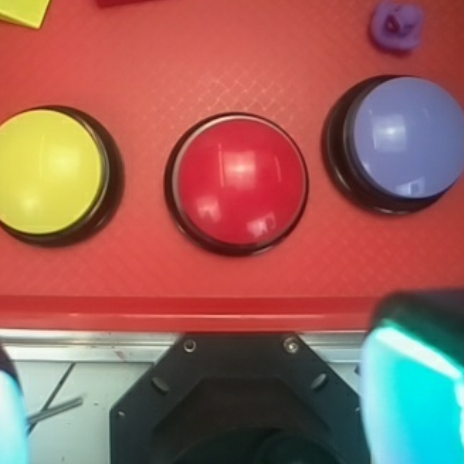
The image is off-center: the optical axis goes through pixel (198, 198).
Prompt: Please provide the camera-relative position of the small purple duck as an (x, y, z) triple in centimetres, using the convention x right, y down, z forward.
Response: (12.3, -10.9, 28.5)

